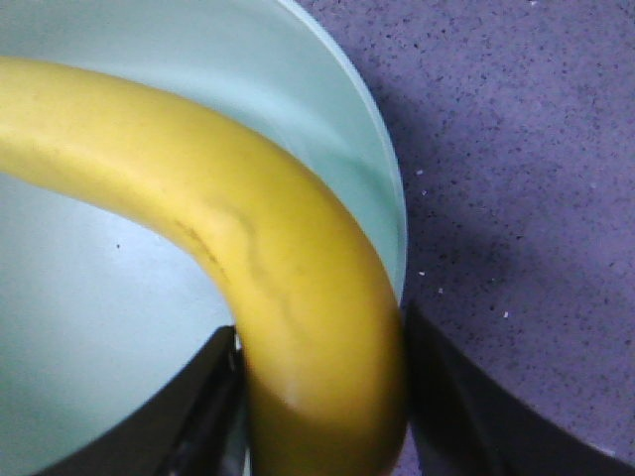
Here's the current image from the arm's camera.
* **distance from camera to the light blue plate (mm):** 237
